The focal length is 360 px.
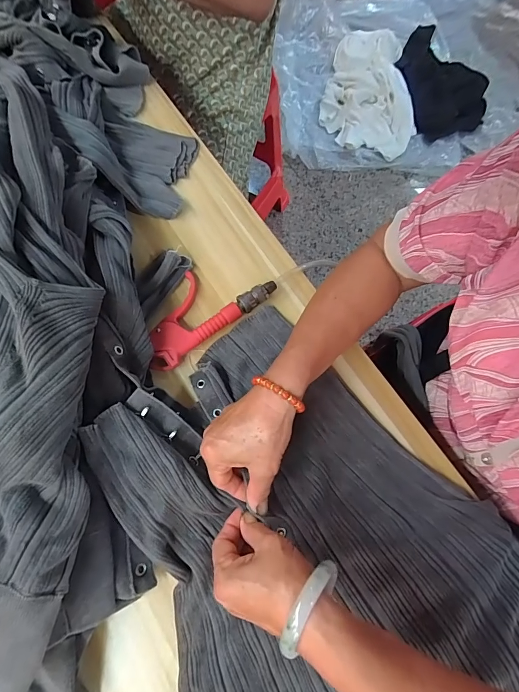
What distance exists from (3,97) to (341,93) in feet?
4.508

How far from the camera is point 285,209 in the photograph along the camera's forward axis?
1.331m

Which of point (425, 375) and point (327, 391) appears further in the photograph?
point (425, 375)

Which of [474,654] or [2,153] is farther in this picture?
[2,153]

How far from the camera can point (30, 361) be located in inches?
11.87

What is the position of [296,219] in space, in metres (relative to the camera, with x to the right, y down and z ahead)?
(0.134, -0.464, 1.325)

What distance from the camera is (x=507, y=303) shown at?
0.270 metres

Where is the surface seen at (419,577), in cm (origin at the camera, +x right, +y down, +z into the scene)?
(15.7, 22.7, 35.5)

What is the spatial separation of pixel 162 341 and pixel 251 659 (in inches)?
12.52

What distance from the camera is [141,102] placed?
0.529 metres

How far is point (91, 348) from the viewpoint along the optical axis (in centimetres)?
33.9

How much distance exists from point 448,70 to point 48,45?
1579mm

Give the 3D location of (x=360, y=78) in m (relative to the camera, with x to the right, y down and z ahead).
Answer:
(0.394, -1.043, 1.411)

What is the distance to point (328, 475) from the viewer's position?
1.237 ft

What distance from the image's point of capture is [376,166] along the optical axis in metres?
1.380

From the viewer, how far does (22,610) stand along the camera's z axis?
27.2cm

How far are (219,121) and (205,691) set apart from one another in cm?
85.0

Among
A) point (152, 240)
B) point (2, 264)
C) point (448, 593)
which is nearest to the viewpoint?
point (2, 264)

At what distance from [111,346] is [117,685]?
1.031 ft

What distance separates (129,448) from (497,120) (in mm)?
1833

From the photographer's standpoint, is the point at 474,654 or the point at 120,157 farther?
the point at 120,157

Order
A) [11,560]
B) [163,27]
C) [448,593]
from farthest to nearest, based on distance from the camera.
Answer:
1. [163,27]
2. [448,593]
3. [11,560]

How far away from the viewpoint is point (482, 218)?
261mm
